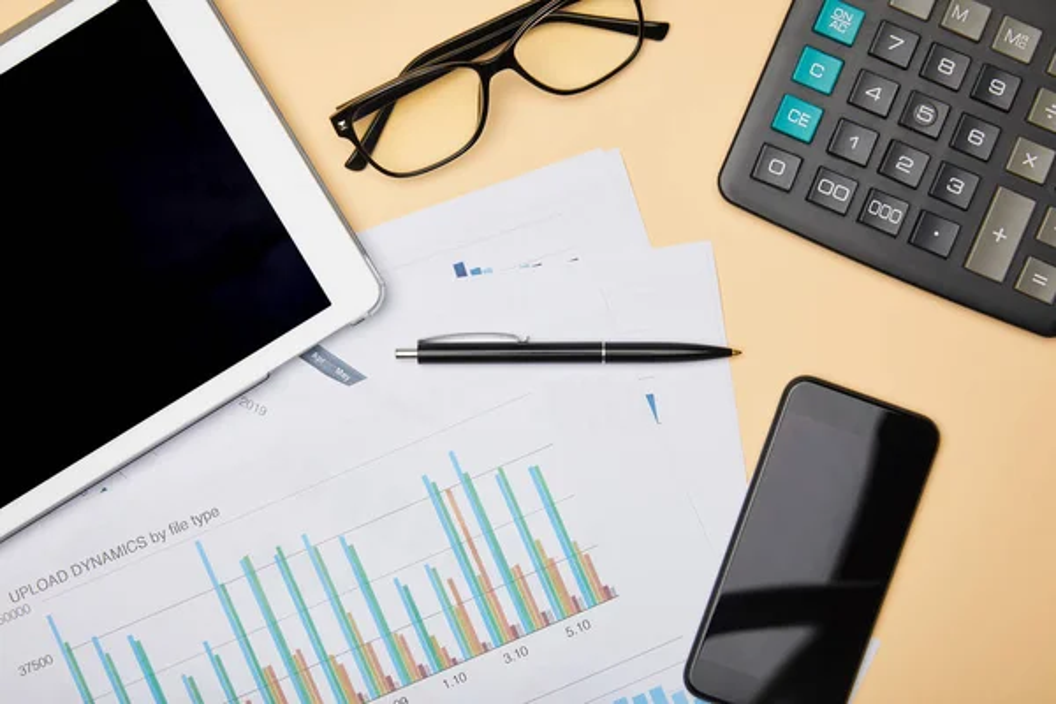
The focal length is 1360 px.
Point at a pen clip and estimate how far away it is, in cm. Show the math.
Location: (477, 337)
Edge pixels: (419, 340), (528, 338)
Size in pixels = √((528 − 419)² + (340 − 338)²) = 109 px
True size ≈ 4.4 cm
Depth = focal length × true size ÷ size in pixels = 1360 × 4.4 ÷ 109 = 54.9 cm
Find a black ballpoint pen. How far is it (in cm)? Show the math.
Location: (551, 352)
Edge pixels: (396, 352), (738, 352)
Size in pixels = 738 − 396 = 342 px
True size ≈ 13.6 cm
Depth = focal length × true size ÷ size in pixels = 1360 × 13.6 ÷ 342 = 54.1 cm
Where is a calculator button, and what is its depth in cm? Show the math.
Location: (1000, 234)
Edge pixels: (982, 275), (1018, 194)
Size in pixels = √((1018 − 982)² + (275 − 194)²) = 89 px
True size ≈ 3.4 cm
Depth = focal length × true size ÷ size in pixels = 1360 × 3.4 ÷ 89 = 52.0 cm
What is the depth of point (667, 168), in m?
0.545
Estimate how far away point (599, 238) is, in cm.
54.6
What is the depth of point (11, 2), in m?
0.550
